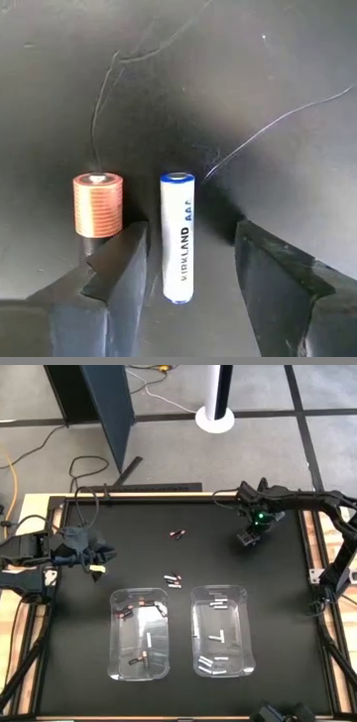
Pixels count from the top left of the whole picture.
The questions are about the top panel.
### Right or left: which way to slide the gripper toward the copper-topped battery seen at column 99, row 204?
Left for the copper-topped battery seen at column 99, row 204.

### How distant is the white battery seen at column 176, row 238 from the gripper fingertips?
The fingertips are 0.016 meters from the white battery seen at column 176, row 238.

